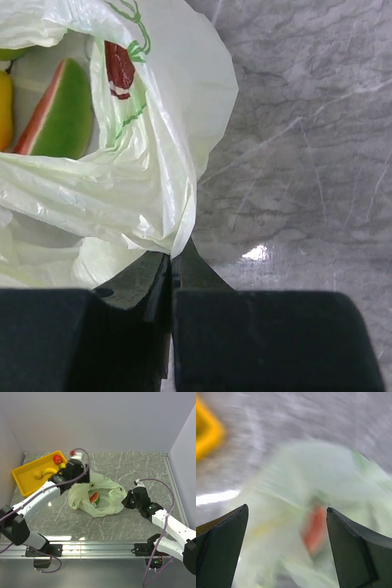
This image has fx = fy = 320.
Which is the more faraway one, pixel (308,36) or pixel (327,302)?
Pixel (308,36).

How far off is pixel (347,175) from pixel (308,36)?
9.0 cm.

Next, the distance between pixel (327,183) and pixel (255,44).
10.3 cm.

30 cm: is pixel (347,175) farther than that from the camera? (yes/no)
No.

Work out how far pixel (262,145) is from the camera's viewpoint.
21.7 cm.

